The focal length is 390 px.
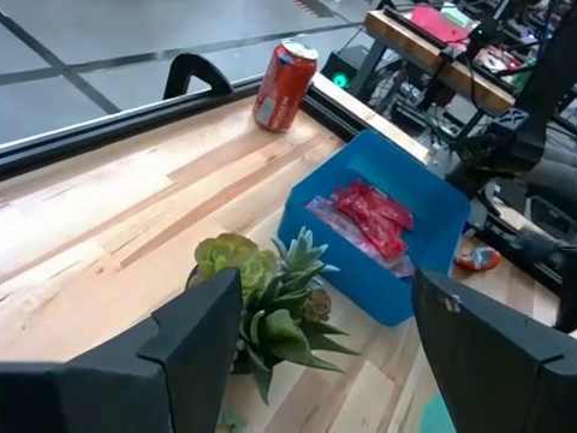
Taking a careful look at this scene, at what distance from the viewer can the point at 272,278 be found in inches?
10.59

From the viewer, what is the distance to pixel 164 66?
2.361m

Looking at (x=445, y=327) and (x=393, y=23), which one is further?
(x=393, y=23)

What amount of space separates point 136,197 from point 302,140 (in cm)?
29.6

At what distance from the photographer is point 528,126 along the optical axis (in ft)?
1.732

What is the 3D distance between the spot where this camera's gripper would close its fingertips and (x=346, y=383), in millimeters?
281

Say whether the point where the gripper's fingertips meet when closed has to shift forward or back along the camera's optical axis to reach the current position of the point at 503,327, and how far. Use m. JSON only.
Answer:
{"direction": "back", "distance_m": 0.040}

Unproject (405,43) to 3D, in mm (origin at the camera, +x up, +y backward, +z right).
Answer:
(674, -1512, 459)

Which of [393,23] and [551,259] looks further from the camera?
[393,23]

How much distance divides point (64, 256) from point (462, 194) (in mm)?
494

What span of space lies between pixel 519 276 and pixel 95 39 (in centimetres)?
249.8

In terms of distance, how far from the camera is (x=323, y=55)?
3.471 m

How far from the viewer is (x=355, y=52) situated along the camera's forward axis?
2.153 m

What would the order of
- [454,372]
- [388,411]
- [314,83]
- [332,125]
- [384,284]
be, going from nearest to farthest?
1. [454,372]
2. [388,411]
3. [384,284]
4. [332,125]
5. [314,83]

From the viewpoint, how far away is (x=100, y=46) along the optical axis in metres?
2.242

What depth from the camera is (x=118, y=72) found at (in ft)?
6.966

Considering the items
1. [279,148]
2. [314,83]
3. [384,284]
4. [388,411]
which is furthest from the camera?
[314,83]

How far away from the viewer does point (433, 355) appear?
3.62 inches

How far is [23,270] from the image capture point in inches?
12.23

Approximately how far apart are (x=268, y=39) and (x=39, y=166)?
10.795ft

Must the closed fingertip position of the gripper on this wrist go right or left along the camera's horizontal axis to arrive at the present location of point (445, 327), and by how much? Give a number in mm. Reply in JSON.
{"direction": "right", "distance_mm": 23}

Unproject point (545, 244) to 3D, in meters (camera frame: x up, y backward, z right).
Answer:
(-0.045, -0.601, 0.405)

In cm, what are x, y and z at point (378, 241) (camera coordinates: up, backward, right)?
(-3.1, -48.7, 11.3)

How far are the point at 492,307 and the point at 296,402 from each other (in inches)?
11.13

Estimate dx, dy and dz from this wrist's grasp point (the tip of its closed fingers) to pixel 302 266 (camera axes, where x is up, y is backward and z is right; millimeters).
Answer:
(-19, -193, -1)

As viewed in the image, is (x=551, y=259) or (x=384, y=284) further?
(x=551, y=259)

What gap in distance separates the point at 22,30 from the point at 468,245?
2433 mm
